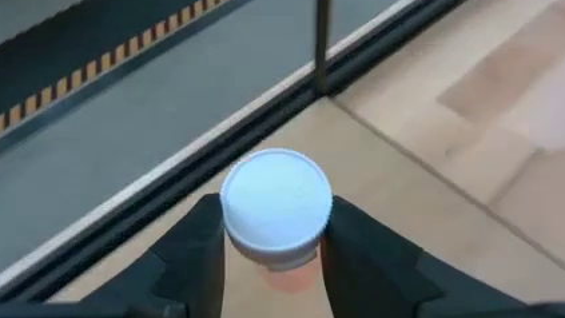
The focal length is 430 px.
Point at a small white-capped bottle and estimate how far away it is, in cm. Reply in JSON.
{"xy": [275, 211], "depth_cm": 9.3}
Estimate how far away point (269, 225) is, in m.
0.092
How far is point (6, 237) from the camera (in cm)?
117.5
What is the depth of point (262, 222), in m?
0.093
